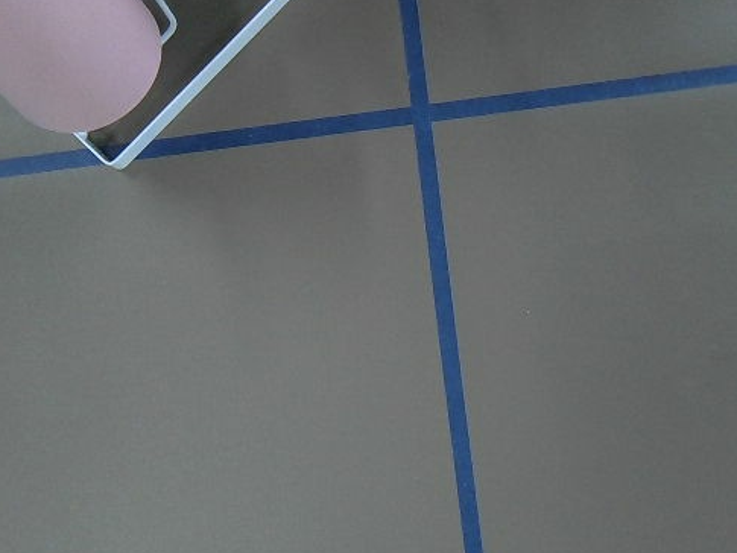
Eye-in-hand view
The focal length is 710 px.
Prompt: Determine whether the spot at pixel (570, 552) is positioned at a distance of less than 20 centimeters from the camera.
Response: nope

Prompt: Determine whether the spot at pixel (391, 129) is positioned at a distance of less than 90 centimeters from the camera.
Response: yep

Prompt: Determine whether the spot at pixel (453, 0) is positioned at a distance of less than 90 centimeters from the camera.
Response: yep

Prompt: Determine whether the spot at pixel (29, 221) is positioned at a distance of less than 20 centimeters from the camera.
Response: nope

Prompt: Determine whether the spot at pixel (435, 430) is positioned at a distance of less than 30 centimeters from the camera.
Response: nope

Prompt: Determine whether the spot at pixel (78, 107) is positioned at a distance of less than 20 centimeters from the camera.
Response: nope

